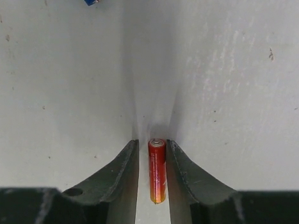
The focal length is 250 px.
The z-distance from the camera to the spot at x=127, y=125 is 15cm.
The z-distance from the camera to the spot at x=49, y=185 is 17cm.
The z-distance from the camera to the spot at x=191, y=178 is 9cm.
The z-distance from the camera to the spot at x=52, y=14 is 12cm.
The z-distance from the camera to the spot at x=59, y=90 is 14cm.
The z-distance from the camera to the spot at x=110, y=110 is 14cm.
